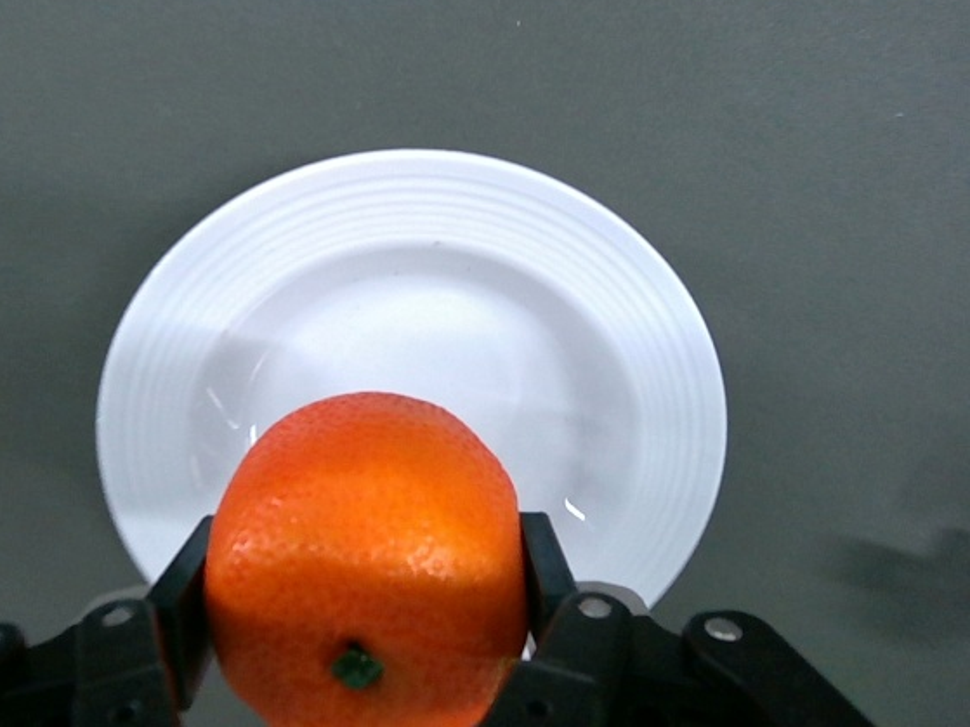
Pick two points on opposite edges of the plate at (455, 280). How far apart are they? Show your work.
Real span ≈ 21.1 cm
Edge pixels: (107, 354), (722, 386)
Apparent span = √((722 - 107)² + (386 - 354)²) = 616 px
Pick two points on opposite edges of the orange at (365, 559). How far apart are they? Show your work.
Real span ≈ 6.0 cm
Edge pixels: (207, 559), (521, 559)
Apparent span = 521 - 207 = 314 px
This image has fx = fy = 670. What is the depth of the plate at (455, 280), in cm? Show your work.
Distance from the camera = focal length · real span / apparent span = 670 · 21.1 / 616 = 22.9 cm
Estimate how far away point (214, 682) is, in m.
0.315
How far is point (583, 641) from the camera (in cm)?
10.4
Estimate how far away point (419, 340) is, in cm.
24.9
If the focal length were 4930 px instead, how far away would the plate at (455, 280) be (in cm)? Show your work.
Distance from the camera = focal length · real span / apparent span = 4930 · 21.1 / 616 = 168.9 cm
